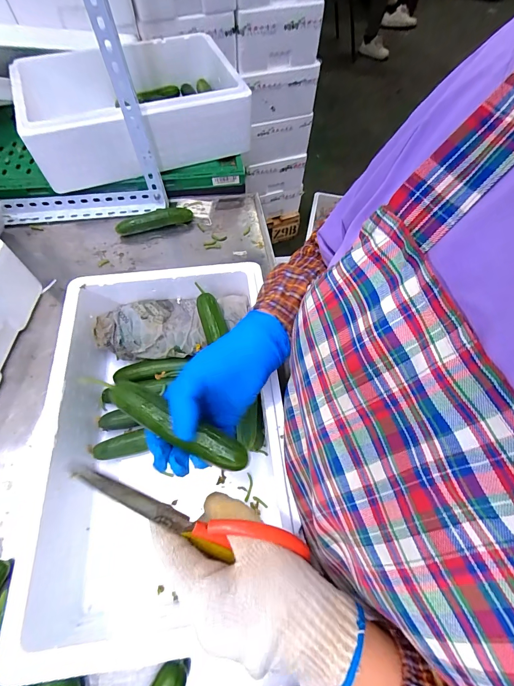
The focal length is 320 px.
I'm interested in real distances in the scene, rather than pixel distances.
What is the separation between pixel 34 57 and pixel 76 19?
18.0cm

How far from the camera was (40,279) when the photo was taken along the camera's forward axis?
593 millimetres

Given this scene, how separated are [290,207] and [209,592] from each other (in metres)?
1.460

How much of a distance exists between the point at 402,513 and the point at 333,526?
0.199ft

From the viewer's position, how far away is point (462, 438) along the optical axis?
161 mm

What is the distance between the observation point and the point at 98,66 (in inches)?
24.23

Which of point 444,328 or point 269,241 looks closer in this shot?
point 444,328

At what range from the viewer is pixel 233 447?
10.72 inches

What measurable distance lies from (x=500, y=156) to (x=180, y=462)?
0.301 m

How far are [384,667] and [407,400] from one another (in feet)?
0.573

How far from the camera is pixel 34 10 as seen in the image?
701 mm

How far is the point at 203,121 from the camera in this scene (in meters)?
0.592

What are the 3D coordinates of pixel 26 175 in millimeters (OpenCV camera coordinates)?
(-463, -336, 640)

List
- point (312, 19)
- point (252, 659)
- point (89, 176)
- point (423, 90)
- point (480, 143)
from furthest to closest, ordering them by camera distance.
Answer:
point (423, 90), point (312, 19), point (89, 176), point (252, 659), point (480, 143)

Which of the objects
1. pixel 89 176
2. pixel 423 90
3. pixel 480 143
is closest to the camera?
pixel 480 143

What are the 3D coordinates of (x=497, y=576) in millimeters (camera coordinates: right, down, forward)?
(107, 103, 142)

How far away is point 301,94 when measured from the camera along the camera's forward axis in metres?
1.011

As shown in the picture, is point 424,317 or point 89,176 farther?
point 89,176

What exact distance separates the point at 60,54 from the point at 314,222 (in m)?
1.181

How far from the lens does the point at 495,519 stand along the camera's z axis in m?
0.143

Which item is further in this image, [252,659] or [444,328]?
[252,659]

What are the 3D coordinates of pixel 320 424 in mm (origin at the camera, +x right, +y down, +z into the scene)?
(44, 56, 221)

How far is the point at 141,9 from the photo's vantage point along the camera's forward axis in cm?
72.2
